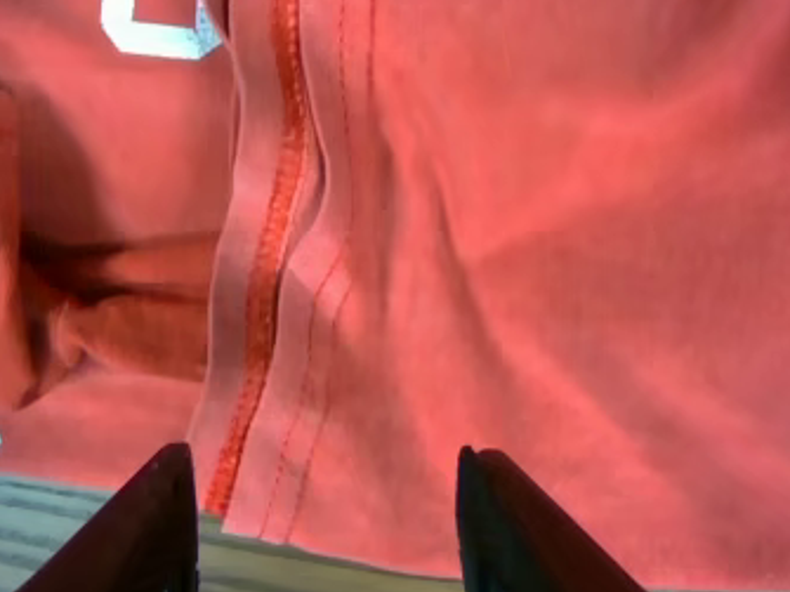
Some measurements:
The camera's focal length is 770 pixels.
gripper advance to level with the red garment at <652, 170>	74 mm
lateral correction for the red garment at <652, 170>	right: 63 mm
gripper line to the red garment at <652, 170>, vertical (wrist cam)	up: 11 mm
